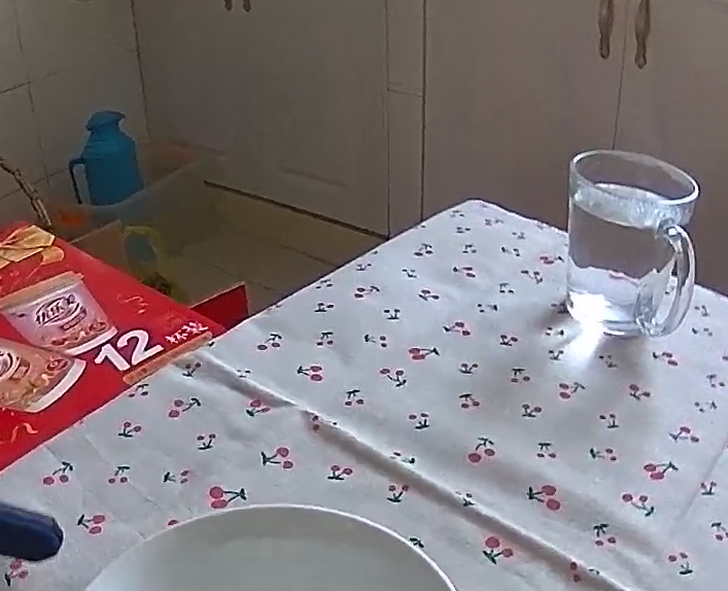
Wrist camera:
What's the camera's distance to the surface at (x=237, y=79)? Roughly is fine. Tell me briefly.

Approximately 1671 millimeters.

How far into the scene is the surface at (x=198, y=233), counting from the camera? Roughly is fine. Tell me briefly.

1825 millimeters, roughly.

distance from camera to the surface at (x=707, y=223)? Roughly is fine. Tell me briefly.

It's 1134 millimeters away.

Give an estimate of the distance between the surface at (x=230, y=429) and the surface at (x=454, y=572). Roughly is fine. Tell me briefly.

Around 142 millimeters.

